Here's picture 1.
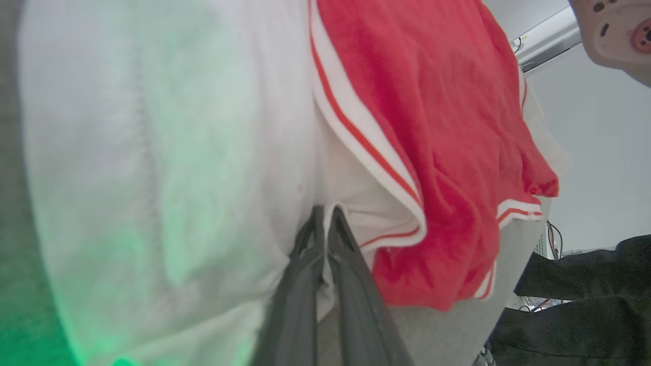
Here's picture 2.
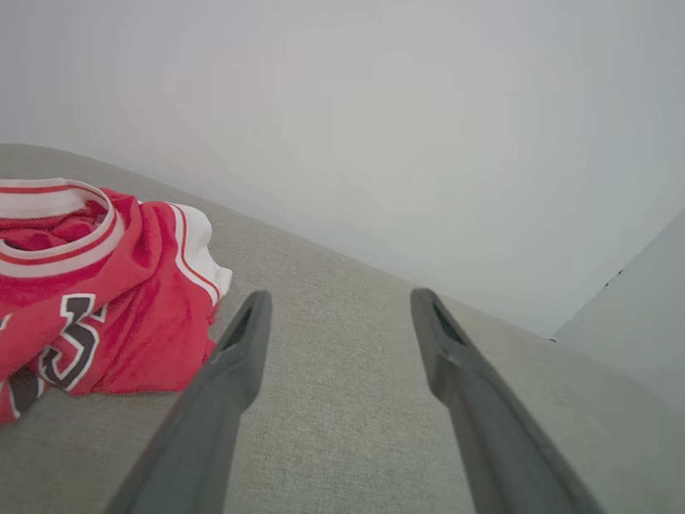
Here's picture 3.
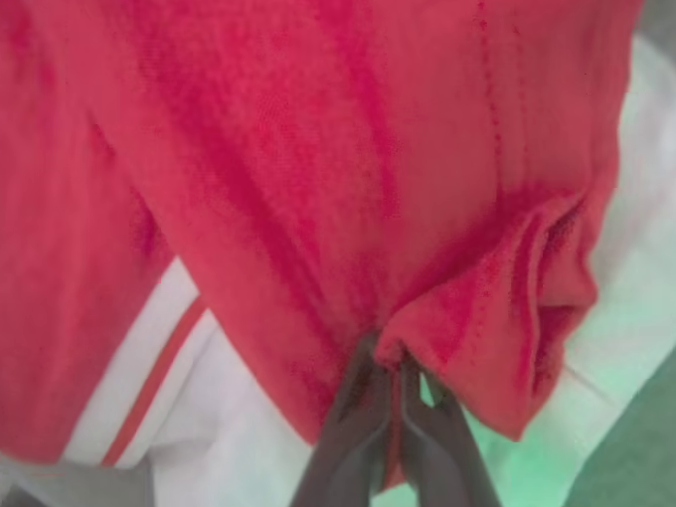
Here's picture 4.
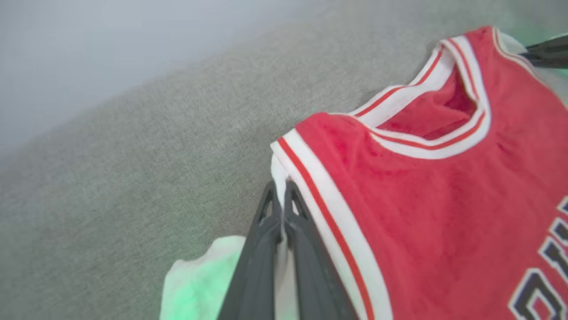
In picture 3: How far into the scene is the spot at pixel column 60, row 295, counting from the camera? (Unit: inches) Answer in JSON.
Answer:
{"estimate_in": 5.1}
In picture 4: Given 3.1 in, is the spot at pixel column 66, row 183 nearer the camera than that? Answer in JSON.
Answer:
{"estimate": false}
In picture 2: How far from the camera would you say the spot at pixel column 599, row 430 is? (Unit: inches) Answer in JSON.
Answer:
{"estimate_in": 15.5}
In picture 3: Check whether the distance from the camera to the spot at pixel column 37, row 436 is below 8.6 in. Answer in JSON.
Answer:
{"estimate": true}
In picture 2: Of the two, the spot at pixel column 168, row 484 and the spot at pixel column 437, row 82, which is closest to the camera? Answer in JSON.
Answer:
{"estimate": "spot at pixel column 168, row 484"}
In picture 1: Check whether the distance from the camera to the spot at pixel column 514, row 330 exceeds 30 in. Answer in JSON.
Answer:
{"estimate": false}
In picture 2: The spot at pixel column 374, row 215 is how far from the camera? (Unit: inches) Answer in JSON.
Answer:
{"estimate_in": 23.9}
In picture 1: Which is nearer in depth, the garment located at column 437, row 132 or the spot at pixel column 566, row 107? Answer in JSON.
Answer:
{"estimate": "garment located at column 437, row 132"}
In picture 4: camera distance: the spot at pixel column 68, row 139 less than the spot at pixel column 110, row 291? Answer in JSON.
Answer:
{"estimate": false}
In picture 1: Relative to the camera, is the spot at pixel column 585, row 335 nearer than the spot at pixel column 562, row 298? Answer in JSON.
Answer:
{"estimate": true}
